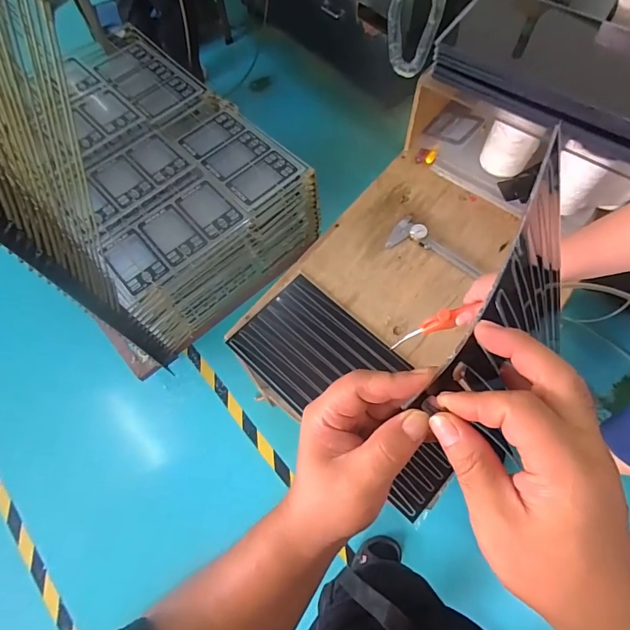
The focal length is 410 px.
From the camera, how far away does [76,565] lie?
1.263m

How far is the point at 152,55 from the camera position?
1.421 metres

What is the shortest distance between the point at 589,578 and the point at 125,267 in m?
1.105

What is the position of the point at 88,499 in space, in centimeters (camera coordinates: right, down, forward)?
(-77.1, 62.9, 138.8)

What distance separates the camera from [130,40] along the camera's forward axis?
56.74 inches

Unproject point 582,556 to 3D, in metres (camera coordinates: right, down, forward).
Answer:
(0.115, 0.104, 0.175)

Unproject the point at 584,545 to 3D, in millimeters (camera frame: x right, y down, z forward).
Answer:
(115, 99, 175)

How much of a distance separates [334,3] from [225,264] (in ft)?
3.984

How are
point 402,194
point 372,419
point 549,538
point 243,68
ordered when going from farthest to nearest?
point 243,68 > point 402,194 > point 372,419 > point 549,538

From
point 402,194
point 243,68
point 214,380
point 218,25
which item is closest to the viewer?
point 402,194

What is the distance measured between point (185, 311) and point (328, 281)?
539mm

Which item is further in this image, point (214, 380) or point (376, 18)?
point (376, 18)

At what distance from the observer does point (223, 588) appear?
0.891ft

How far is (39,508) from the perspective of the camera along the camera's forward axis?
1265 mm

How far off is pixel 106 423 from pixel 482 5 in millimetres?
2681

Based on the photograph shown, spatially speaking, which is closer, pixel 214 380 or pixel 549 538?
pixel 549 538

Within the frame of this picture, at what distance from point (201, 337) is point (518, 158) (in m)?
1.009

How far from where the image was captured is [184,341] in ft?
4.146

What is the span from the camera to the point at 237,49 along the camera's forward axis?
2140mm

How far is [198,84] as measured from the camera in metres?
1.358

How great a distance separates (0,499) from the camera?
122.3 cm

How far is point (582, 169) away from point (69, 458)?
170.7 cm

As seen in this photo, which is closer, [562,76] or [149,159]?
[149,159]
